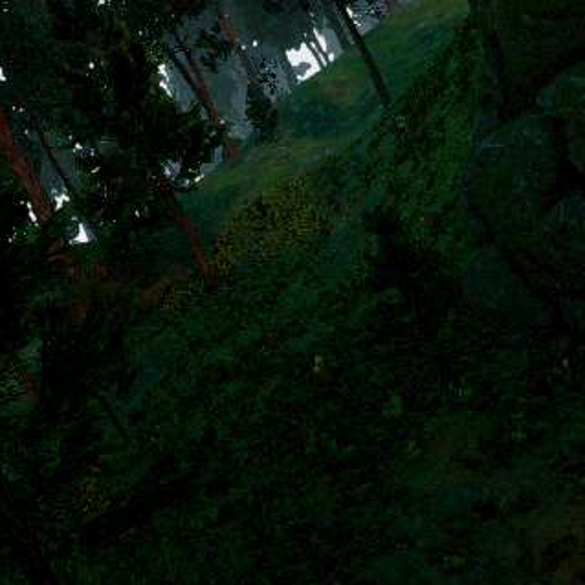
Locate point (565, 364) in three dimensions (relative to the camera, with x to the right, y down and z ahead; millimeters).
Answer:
(4729, 1329, 11475)

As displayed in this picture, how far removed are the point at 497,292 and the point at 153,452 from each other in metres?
11.2

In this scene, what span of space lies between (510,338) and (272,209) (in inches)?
936

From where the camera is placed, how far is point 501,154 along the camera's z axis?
45.1ft

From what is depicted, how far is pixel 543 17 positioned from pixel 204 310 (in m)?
18.0

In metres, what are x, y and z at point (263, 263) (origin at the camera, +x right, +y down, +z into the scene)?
(-1.64, -1.36, 29.03)

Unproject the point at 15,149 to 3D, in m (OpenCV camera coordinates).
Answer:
(-17.66, -9.07, 35.27)

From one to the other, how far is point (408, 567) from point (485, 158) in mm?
9249

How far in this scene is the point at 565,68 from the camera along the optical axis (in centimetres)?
1322

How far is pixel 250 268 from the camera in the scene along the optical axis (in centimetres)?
2941

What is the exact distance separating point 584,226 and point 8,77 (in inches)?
2486

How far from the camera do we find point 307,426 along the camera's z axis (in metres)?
13.3

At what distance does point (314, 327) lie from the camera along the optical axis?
1910 centimetres

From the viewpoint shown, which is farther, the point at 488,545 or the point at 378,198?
the point at 378,198

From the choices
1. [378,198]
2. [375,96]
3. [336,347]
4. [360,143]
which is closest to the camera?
[336,347]

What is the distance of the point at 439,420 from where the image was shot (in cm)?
1139

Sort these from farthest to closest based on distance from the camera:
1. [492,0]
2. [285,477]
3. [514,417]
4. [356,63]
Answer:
[356,63] → [492,0] → [285,477] → [514,417]

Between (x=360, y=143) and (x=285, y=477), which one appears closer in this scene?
(x=285, y=477)

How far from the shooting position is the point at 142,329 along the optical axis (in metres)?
8.48

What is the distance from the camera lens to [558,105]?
41.4 feet

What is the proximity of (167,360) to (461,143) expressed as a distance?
1444 cm

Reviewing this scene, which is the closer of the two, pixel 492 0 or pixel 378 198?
pixel 492 0

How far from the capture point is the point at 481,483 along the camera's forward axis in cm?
994
